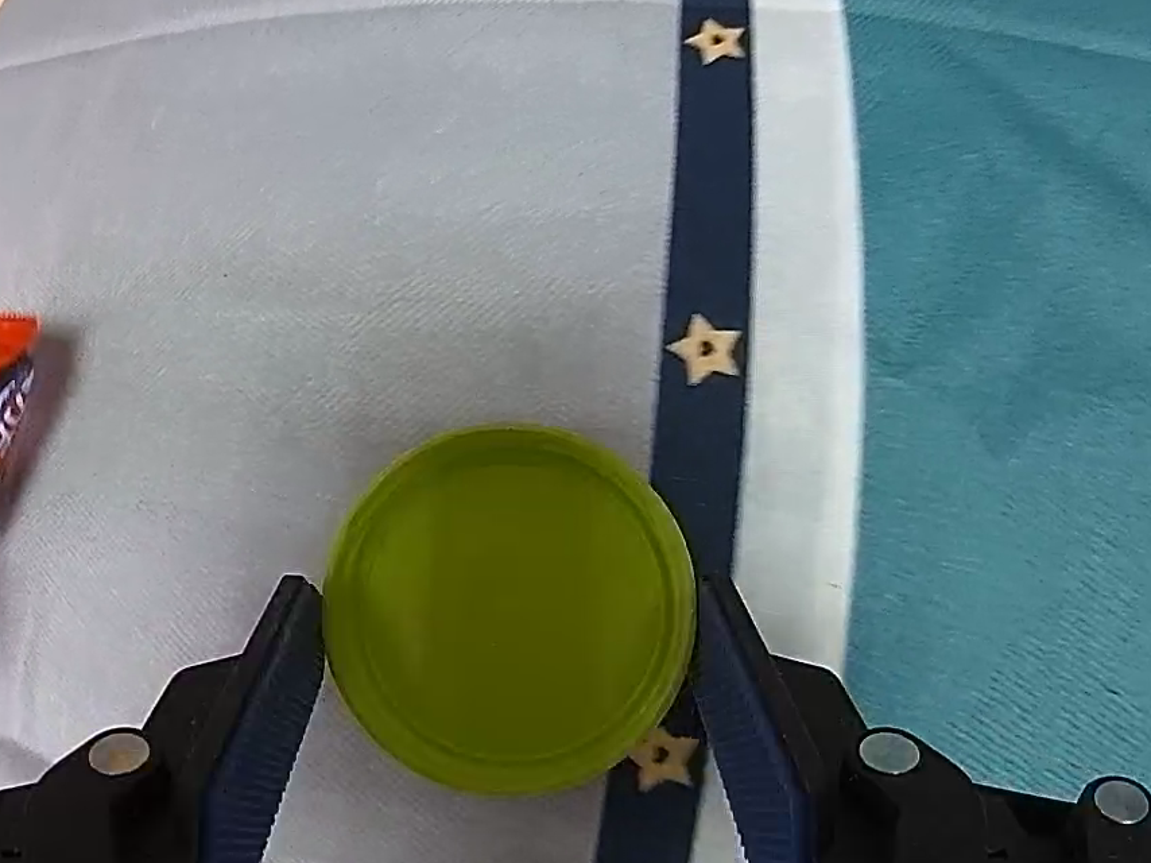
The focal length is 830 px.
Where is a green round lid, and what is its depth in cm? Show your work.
Location: (507, 588)
Edges: (509, 426), (509, 792)
Size in pixels = 792 - 426 = 366 px
Physical size ≈ 5.4 cm
Distance from the camera = focal length × physical size / size in pixels = 830 × 5.4 / 366 = 12.2 cm
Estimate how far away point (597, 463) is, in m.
0.121
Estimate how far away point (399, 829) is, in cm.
16.9
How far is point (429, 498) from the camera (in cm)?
12.2
